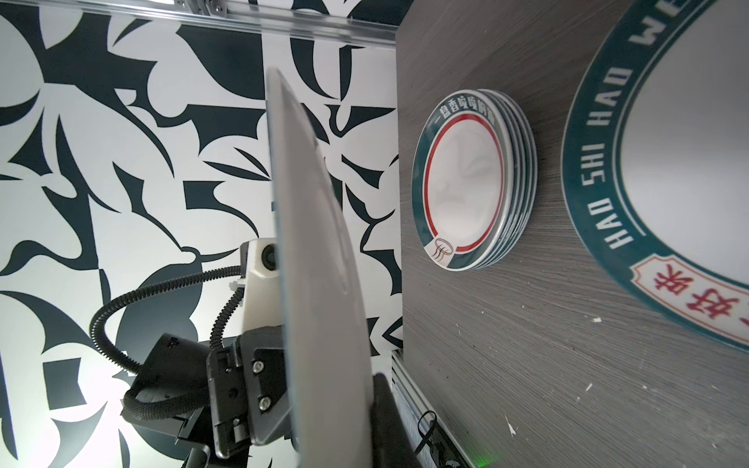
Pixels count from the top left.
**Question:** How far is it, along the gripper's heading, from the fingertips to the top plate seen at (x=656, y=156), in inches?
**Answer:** 3.6 in

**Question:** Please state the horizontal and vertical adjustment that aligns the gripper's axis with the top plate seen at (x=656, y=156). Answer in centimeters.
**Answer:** 17.5 cm right, 5.8 cm up

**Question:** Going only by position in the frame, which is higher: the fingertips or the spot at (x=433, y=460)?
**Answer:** the fingertips

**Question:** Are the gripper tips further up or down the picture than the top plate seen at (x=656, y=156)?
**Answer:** down

